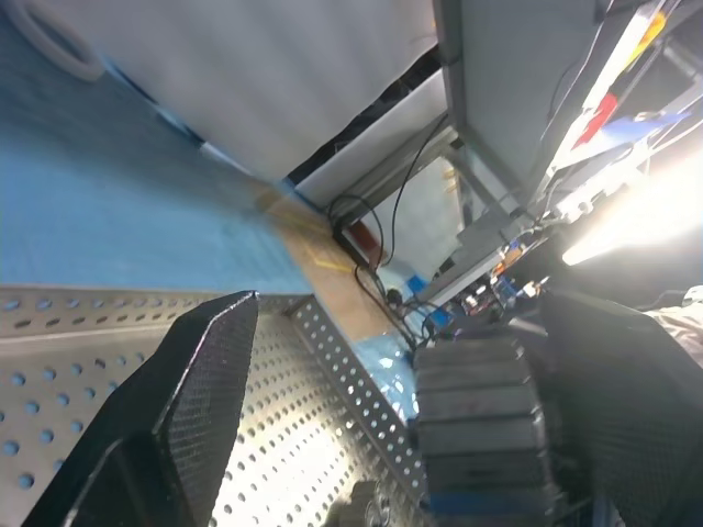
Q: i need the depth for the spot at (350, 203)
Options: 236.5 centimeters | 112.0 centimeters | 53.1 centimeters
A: 112.0 centimeters
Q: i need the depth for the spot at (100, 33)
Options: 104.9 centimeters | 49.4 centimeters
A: 49.4 centimeters
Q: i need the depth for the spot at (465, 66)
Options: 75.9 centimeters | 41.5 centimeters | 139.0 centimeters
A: 75.9 centimeters
